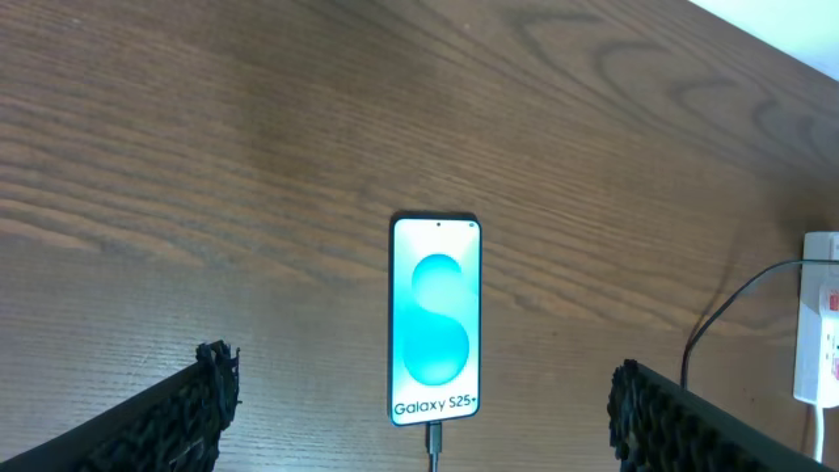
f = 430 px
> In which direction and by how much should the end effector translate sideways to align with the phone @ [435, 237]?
Right: 1.0cm.
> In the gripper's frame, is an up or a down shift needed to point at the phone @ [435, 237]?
Down.
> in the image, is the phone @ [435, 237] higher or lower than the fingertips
Higher.
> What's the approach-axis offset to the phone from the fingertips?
Approx. 22.7cm.
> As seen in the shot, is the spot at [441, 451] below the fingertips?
Yes.
